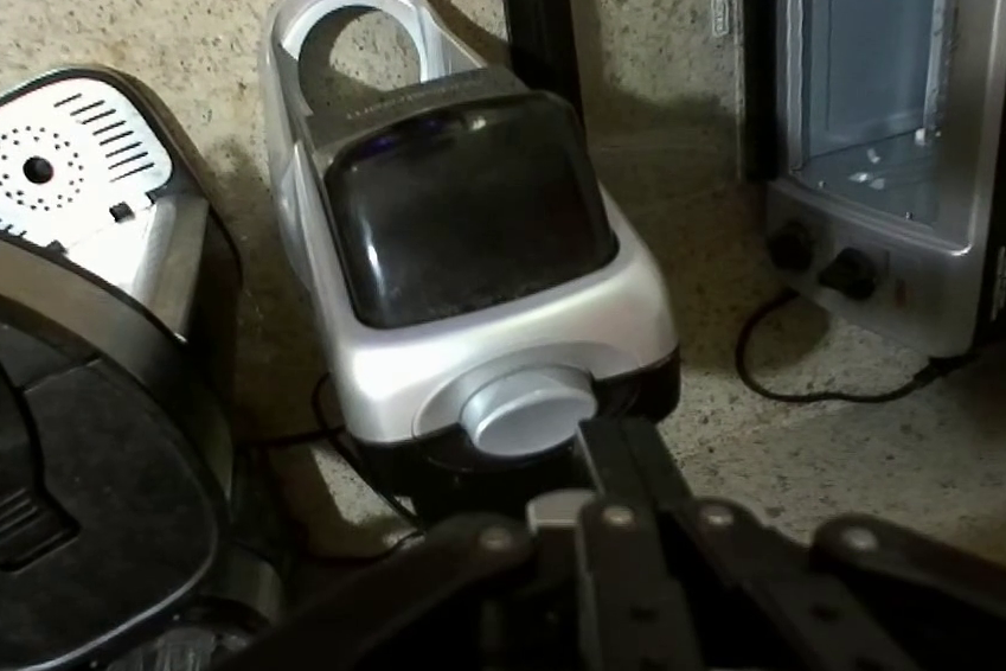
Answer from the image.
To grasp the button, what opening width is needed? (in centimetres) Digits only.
2.5

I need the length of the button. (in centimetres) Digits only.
4.0

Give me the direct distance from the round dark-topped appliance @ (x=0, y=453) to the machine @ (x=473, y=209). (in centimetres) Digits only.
21.4

